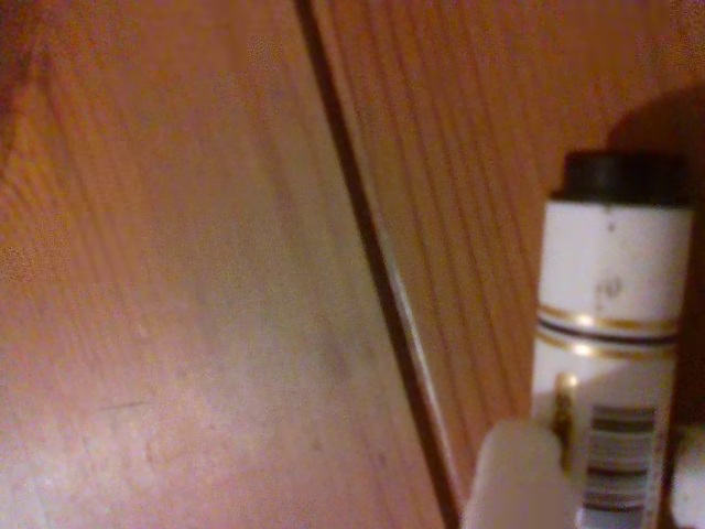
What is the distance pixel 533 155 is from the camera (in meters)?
0.086

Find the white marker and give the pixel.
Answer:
(613, 364)

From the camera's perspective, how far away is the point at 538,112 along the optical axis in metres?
0.085

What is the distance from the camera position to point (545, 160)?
86mm
